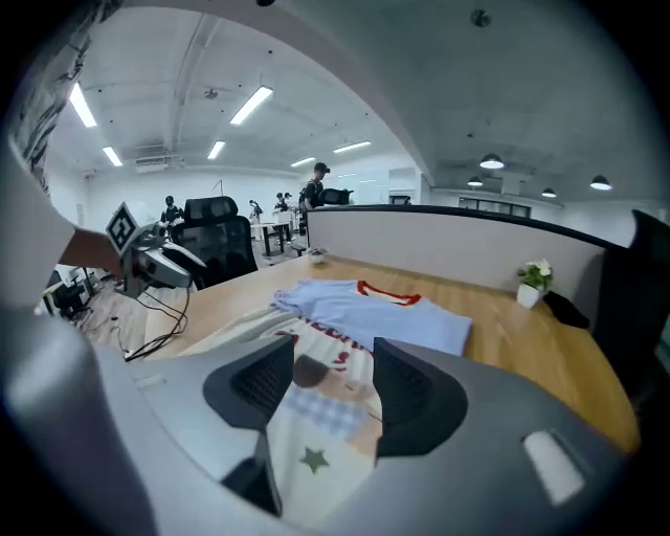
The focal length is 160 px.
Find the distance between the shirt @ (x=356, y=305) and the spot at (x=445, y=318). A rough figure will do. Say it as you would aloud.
nine inches
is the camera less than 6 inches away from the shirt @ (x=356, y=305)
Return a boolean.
false
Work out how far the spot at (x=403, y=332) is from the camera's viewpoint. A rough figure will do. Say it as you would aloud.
eleven inches
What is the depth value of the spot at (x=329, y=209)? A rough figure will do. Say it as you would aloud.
thirty-one inches
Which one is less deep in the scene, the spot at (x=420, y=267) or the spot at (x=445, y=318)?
the spot at (x=445, y=318)
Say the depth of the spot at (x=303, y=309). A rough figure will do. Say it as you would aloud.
fourteen inches
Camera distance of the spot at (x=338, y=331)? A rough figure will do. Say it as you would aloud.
twelve inches
